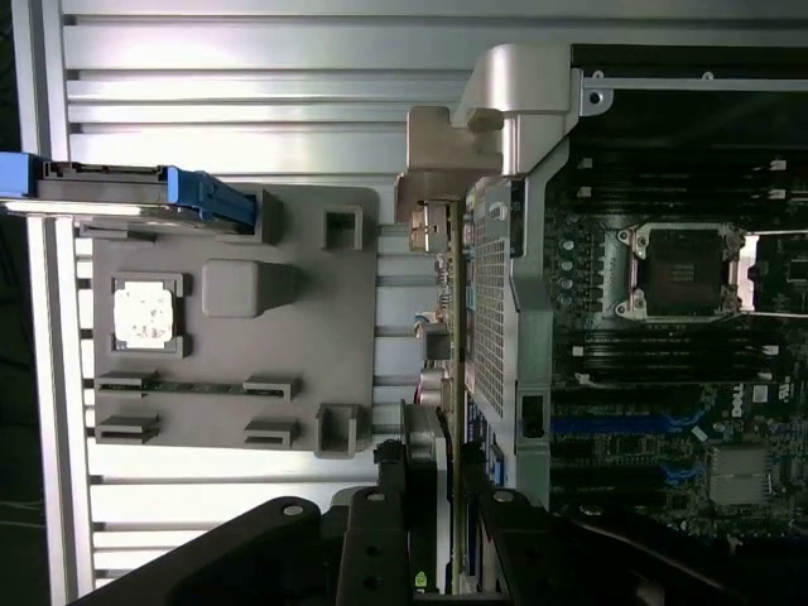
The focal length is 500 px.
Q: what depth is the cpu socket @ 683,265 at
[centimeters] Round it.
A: approx. 38 centimeters
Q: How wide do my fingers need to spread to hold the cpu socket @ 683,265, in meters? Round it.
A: approx. 0.08 meters
